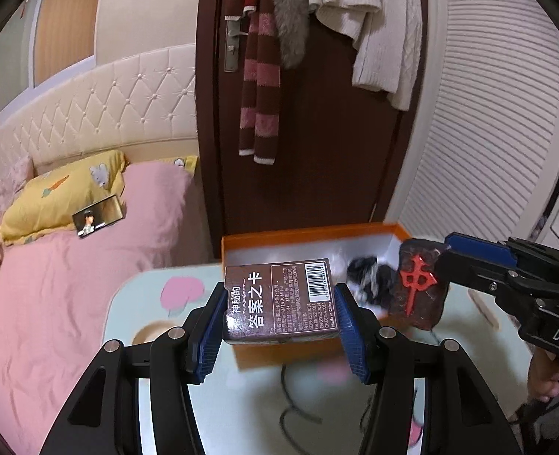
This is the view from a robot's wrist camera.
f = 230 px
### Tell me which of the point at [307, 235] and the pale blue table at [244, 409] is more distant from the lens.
the point at [307, 235]

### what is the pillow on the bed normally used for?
It's for resting your head on when you sleep or lie down.

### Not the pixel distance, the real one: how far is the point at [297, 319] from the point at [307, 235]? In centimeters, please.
around 17.7 cm

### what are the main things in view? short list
bed, pillow, open box, barcoded packet, table, brown door, scarf, towel, robot arm

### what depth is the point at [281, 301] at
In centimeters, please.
around 10.5 cm

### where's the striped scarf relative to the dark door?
It's hanging down in front of the door, from the top.

